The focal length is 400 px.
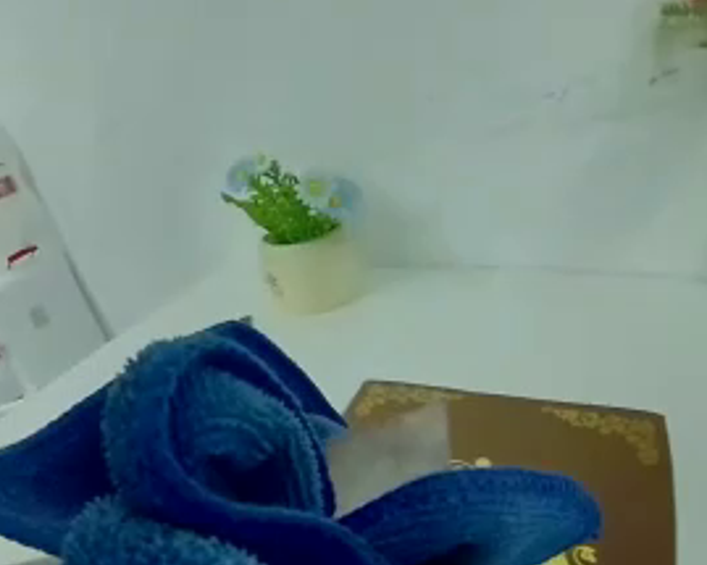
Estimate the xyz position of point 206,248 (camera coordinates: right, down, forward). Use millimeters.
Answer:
(-253, -64, 659)

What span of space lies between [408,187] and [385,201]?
33 mm

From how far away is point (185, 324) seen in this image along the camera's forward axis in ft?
1.54

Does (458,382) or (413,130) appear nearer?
(458,382)

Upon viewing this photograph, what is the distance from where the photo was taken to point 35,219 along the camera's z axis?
906 mm

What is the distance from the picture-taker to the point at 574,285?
378mm

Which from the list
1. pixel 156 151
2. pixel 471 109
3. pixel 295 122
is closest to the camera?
pixel 471 109

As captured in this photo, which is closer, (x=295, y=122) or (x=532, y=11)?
(x=532, y=11)

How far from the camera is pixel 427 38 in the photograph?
36.6cm

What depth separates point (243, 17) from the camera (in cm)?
43.3

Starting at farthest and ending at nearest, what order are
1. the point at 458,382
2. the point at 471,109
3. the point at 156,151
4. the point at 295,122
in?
the point at 156,151, the point at 295,122, the point at 471,109, the point at 458,382

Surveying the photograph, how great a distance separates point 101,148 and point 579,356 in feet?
2.72

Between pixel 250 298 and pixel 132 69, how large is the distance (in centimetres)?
43.1

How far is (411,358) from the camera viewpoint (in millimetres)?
329

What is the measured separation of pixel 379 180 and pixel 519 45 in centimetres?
19.6

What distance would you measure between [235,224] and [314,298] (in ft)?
0.81

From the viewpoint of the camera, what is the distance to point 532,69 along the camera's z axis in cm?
33.9

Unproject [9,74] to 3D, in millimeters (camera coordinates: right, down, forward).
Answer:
(-835, -582, 730)

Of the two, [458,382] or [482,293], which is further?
[482,293]

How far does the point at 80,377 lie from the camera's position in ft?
1.32

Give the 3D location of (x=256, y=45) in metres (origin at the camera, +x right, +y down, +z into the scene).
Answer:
(-0.104, -0.291, 0.445)

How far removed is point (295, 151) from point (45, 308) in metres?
0.95

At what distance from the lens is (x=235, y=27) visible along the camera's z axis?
0.44 m
